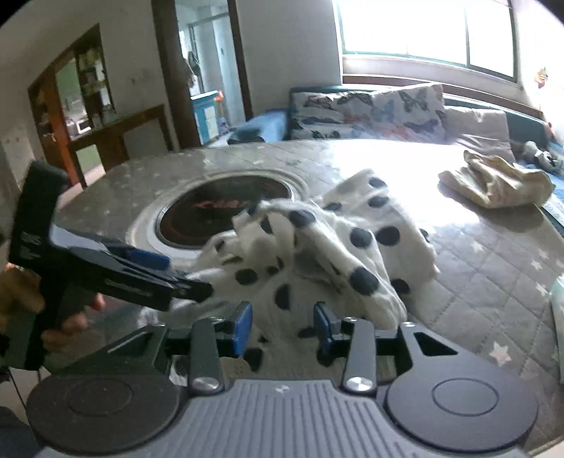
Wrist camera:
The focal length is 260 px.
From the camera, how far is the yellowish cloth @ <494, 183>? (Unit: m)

0.32

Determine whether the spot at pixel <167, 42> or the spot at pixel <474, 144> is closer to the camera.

spot at pixel <474, 144>

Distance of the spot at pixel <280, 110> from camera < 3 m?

Yes.

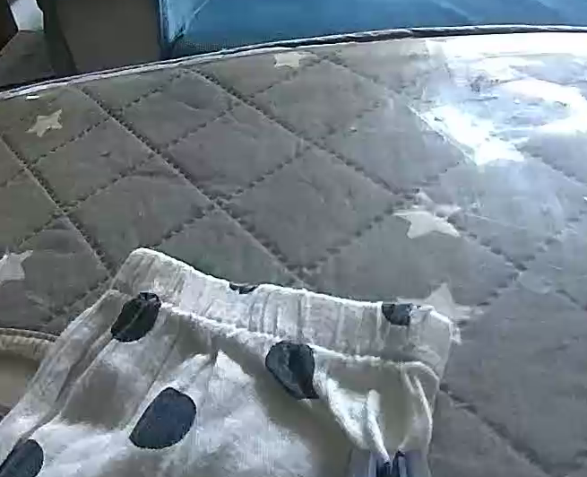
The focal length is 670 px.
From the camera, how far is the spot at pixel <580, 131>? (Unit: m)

0.26

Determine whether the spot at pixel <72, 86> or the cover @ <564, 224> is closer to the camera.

cover @ <564, 224>

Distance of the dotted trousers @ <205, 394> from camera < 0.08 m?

No.

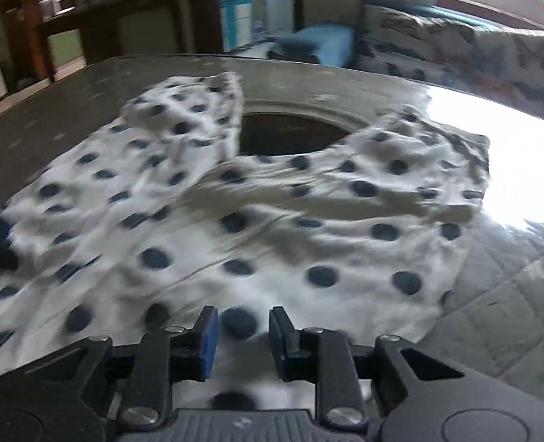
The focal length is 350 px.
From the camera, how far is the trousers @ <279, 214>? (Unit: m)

0.25

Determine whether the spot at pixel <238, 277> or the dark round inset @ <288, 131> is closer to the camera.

spot at pixel <238, 277>

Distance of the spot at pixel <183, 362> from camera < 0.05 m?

No.

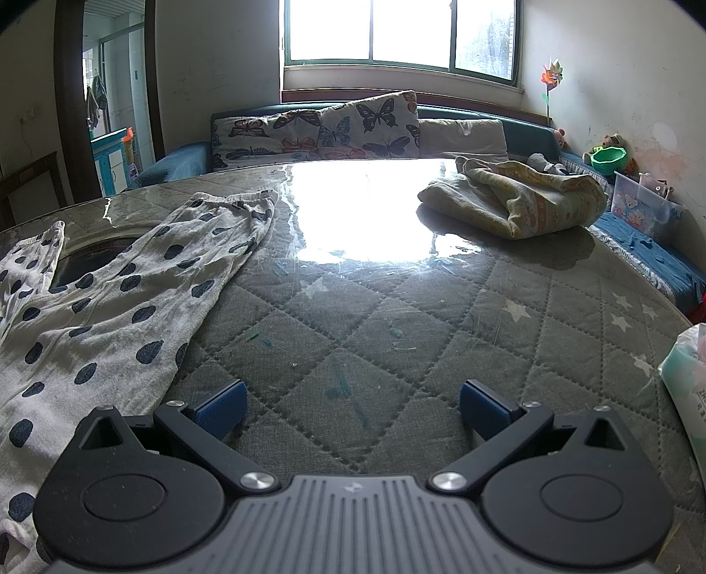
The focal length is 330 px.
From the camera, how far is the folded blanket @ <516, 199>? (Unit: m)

0.29

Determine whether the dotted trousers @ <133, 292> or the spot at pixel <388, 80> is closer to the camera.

dotted trousers @ <133, 292>

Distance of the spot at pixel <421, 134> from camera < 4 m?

Yes.

